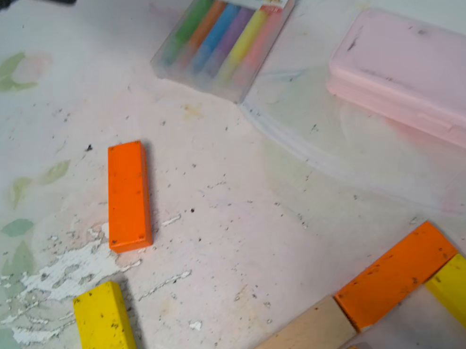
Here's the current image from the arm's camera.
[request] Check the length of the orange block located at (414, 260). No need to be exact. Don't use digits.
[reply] eighty-nine millimetres
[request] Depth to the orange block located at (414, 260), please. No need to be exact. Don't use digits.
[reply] two hundred twenty-four millimetres
